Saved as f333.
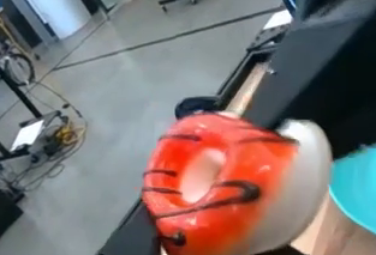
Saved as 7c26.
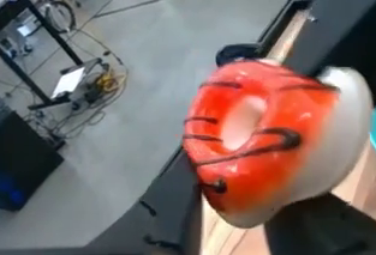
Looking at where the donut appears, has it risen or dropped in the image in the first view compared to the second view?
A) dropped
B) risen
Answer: A)
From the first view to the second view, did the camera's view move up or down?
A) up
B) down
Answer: B)
